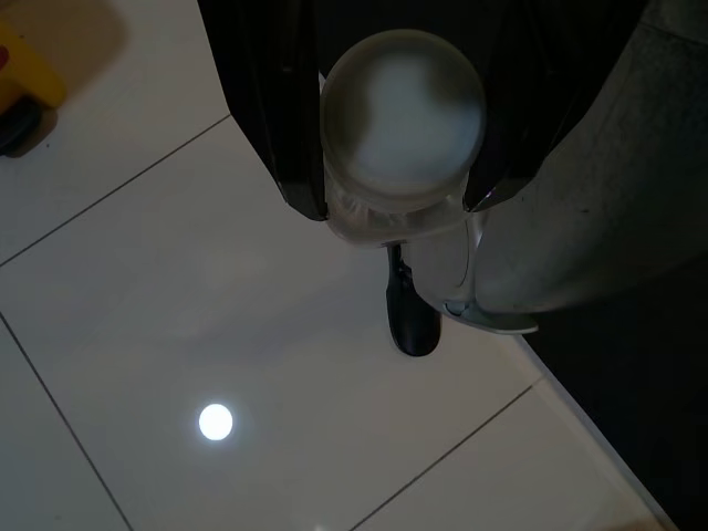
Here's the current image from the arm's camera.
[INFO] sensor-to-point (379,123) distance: 3.7 inches
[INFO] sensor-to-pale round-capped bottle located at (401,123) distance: 3.7 inches
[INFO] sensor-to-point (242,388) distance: 22.6 inches
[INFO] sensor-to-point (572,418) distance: 23.1 inches
